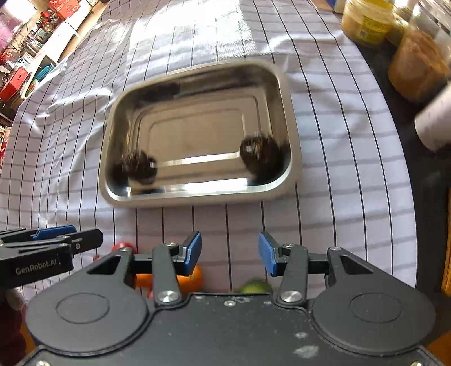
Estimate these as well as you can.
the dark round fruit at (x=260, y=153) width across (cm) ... 4
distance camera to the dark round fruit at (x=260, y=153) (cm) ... 22
